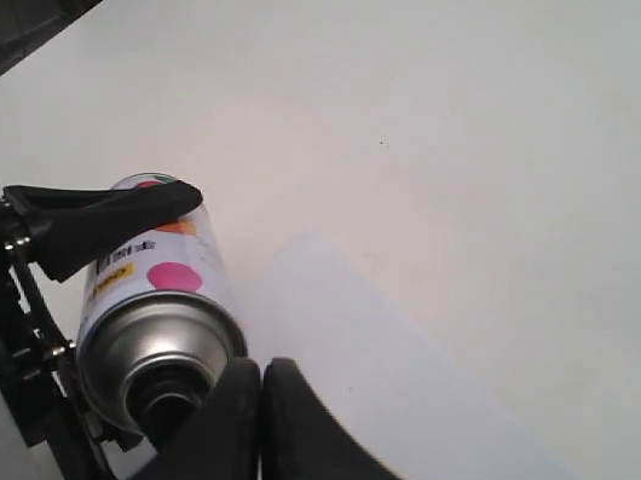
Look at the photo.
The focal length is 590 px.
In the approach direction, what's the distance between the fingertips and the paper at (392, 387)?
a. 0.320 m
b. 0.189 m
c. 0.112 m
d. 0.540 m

b

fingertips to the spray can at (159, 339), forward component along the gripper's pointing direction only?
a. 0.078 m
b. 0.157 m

a

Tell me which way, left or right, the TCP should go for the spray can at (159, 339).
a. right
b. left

b

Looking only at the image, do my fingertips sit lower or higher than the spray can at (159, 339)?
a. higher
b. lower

b

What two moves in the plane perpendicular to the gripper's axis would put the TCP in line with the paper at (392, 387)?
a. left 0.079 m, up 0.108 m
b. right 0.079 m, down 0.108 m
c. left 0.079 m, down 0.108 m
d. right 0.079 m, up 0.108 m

b

